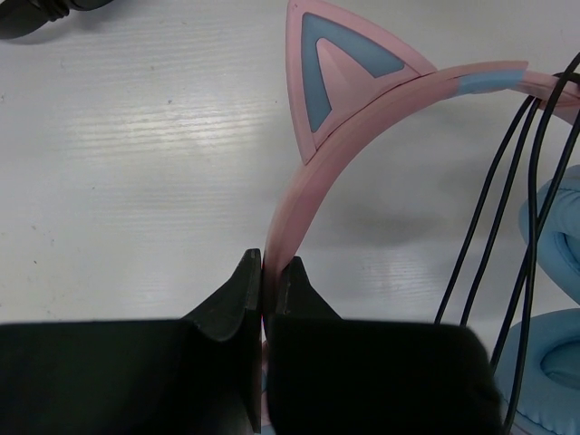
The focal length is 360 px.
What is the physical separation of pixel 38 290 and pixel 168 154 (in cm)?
15.9

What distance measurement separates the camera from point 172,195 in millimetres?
278

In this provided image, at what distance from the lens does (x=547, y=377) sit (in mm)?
149

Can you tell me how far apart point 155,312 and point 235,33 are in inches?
9.06

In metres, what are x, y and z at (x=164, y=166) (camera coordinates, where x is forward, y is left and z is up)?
(0.273, 0.096, 0.042)

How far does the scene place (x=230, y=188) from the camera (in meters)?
0.28

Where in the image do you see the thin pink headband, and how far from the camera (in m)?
(353, 136), 0.118 m

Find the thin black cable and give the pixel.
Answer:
(503, 207)

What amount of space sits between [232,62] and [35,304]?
0.25 meters

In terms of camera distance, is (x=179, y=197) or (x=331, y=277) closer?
(x=179, y=197)

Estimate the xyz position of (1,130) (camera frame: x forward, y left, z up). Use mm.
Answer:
(261, 214, 66)

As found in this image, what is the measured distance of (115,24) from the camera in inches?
9.77

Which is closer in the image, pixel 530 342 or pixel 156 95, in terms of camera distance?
pixel 530 342

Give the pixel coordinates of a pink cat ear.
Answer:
(337, 67)

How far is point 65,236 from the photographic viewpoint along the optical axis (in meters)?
0.28

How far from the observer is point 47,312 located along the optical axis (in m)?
0.30

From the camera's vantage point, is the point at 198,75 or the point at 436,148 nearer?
the point at 198,75

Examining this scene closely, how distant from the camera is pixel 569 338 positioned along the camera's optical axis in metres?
0.16

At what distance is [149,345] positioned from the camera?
0.03 m

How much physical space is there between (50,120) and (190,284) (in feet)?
0.53
